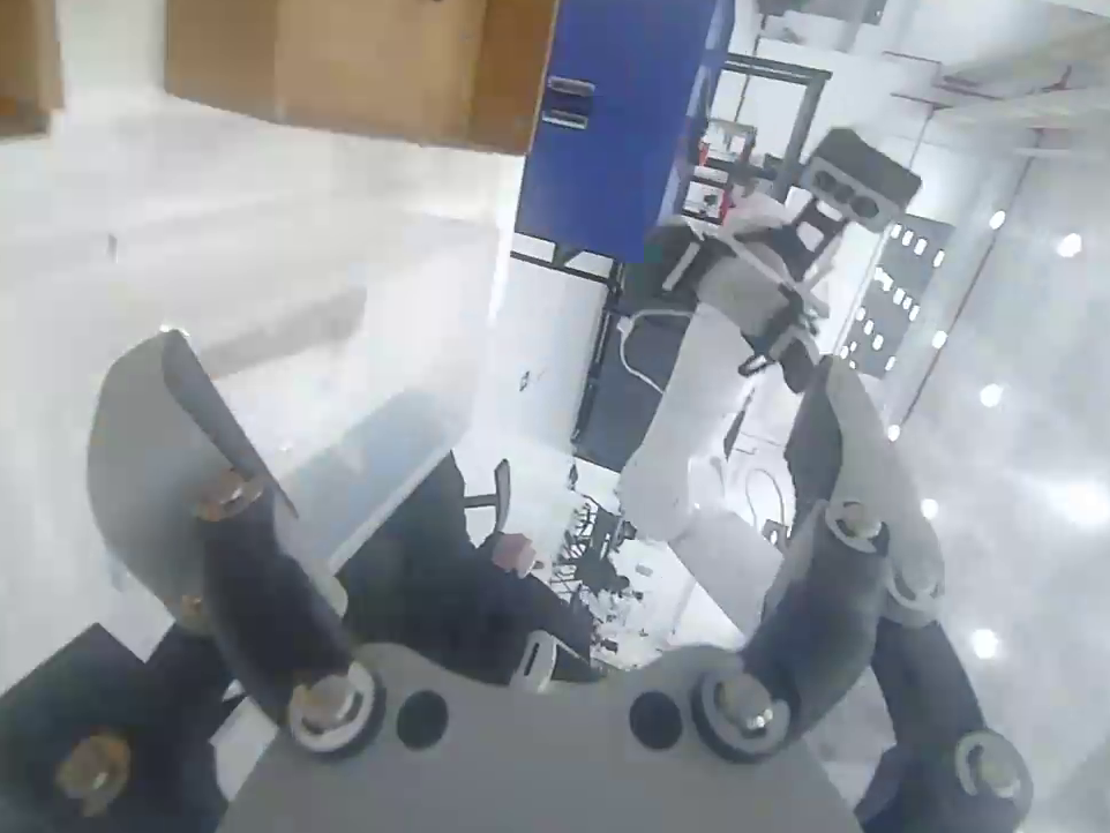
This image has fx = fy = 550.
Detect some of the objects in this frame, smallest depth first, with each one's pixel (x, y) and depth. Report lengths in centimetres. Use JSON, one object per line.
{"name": "small metal part", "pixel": [327, 715], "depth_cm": 5.4}
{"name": "small metal part", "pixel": [985, 762], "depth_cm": 6.4}

